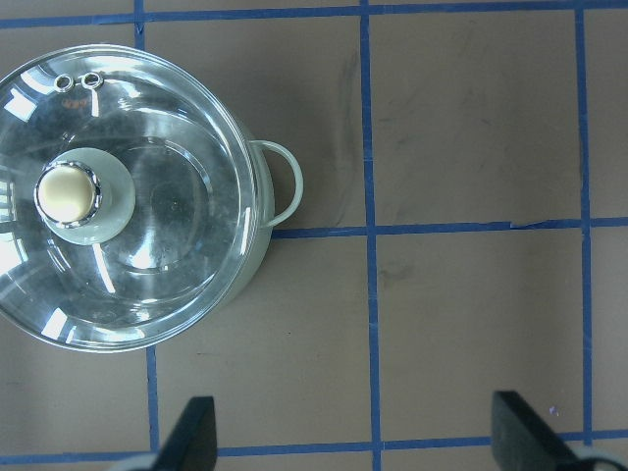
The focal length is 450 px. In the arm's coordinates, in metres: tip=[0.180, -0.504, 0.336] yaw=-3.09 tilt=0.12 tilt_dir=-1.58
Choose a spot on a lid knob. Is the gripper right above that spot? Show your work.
Lid knob: at (66, 190)
Spot straight below the gripper: (326, 296)
Gap right in the picture ~ -0.175 m
Gap up in the picture ~ 0.095 m
Picture right, in the arm's axes = (cos(yaw), sin(yaw)) = (cos(-3.09), sin(-3.09)) = (-0.999, -0.052)
Picture up, in the arm's axes = (-sin(yaw), cos(yaw)) = (0.052, -0.999)
Move = gap right * picture right + gap up * picture up = -0.175 * (-0.999, -0.052) + 0.095 * (0.052, -0.999) = (0.180, -0.086) m
Goal = tip + move = (0.180, -0.504) + (0.180, -0.086) = (0.360, -0.590) m
Length of the move = sqrt(0.180**2 + (-0.086)**2) = 0.199 m
Lined up (within 0.02 m)? 0.199 >= 0.02, so no
